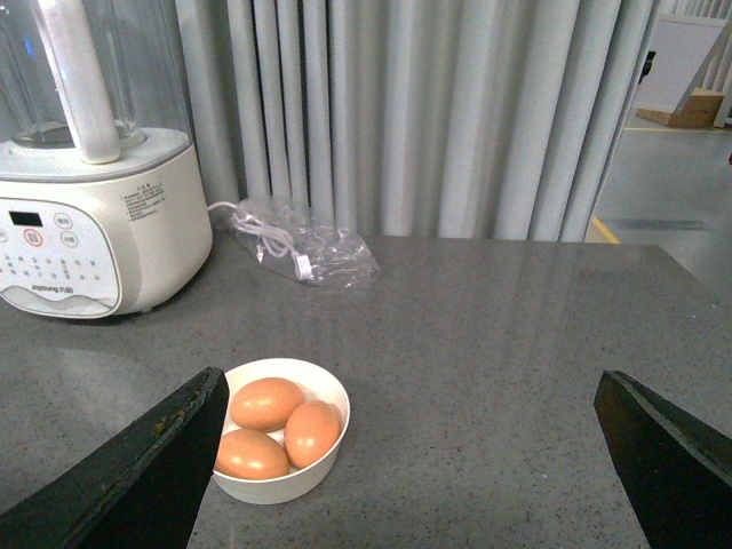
(1) Would a 16 inches advance of the TCP along its approach vector fall short of the bowl @ (318, 383)?
Solution: No.
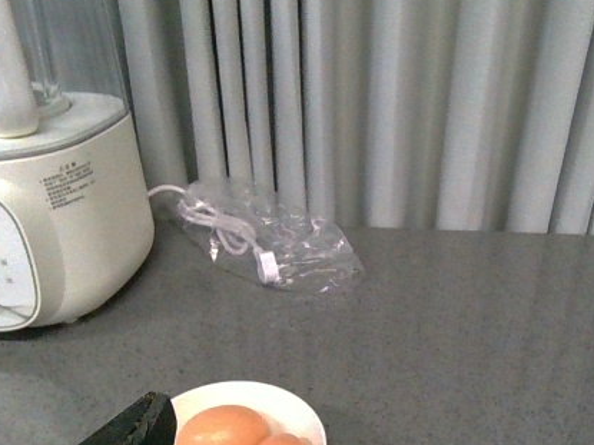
(2) Would a 20 inches advance of the TCP along its approach vector fall short of the bowl @ (285, 412)?
Solution: No.
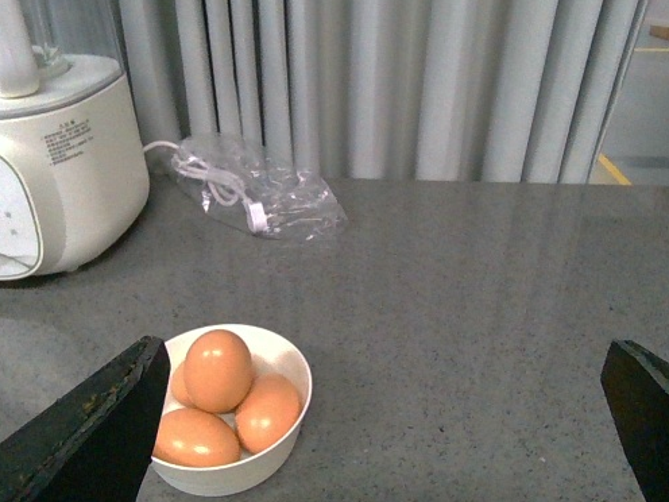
(3) Would a 5 inches advance of the TCP along its approach vector fall short of the bowl @ (273, 354)?
Solution: Yes.
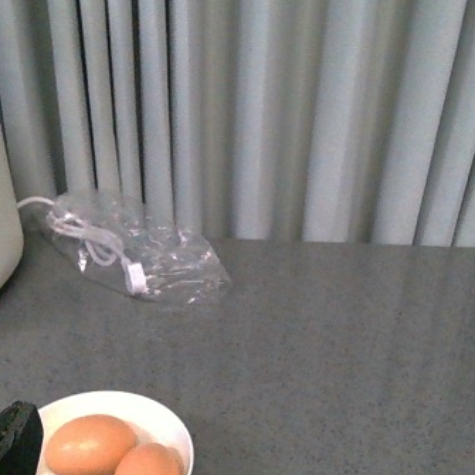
(4) Would a 10 inches advance of the TCP along its approach vector fall short of the bowl @ (153, 421)?
Solution: No.
